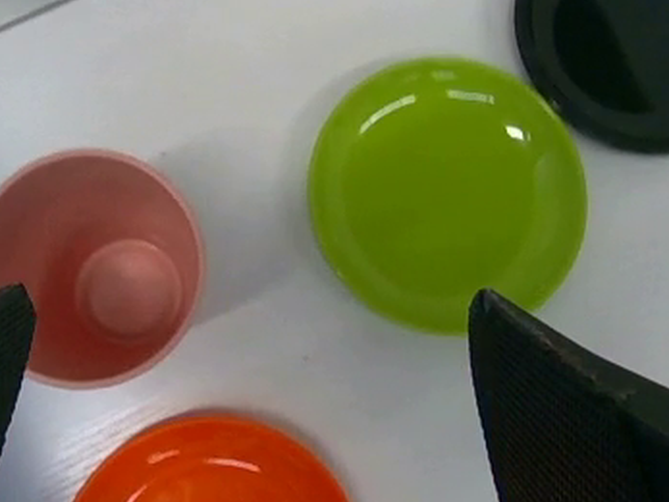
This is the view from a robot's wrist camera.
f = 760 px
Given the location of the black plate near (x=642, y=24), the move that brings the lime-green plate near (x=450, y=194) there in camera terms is 4.7 inches to the right, 3.9 inches up and 1.1 inches forward.
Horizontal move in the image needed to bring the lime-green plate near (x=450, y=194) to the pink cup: left.
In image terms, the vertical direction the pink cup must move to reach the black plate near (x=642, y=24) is up.
